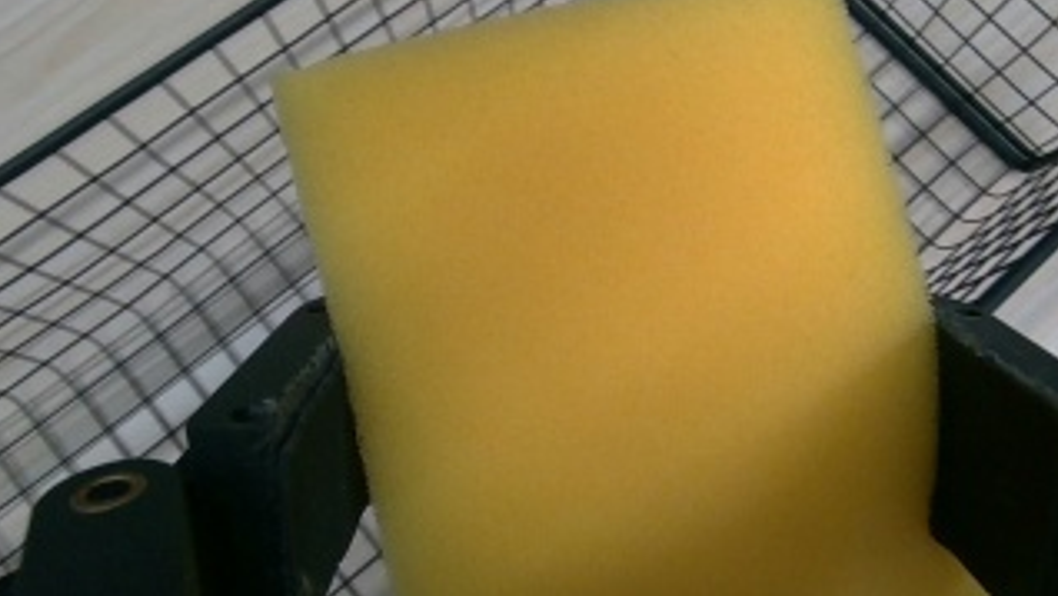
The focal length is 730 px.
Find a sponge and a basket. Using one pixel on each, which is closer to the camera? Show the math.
Sponge: pixel (607, 218), depth ≈ 7.7 cm
Basket: pixel (81, 291), depth ≈ 21.4 cm
Compare the depths: 7.7 < 21.4
Answer: sponge
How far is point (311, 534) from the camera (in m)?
0.071
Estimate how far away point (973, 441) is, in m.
0.079
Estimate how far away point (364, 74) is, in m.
0.077
